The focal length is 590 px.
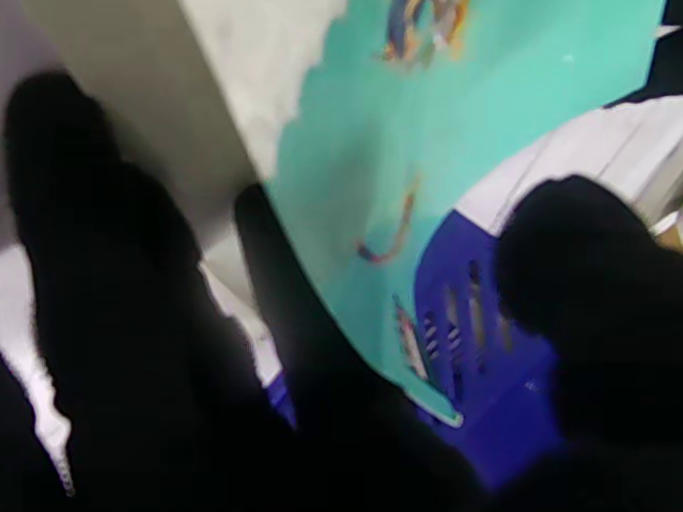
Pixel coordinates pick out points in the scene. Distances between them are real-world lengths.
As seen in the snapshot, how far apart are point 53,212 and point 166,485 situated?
4.7 centimetres

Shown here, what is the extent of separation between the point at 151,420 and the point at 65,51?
63mm

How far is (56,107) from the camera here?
3.63 inches

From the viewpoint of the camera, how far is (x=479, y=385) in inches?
7.93

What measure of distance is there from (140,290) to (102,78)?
0.130 feet

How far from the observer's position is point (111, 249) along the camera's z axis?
0.090m

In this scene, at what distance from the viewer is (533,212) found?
0.096 metres

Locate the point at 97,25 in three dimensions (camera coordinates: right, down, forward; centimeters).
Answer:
(-4.0, -3.8, 9.3)

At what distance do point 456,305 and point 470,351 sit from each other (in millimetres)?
16

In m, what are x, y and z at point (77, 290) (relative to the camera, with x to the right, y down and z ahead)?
(-0.041, 0.005, 0.085)

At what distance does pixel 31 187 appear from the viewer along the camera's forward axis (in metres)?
0.092

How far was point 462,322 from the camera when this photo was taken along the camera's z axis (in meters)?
0.206

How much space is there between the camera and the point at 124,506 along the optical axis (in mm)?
75

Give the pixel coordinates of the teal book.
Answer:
(497, 50)

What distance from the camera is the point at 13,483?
0.080m
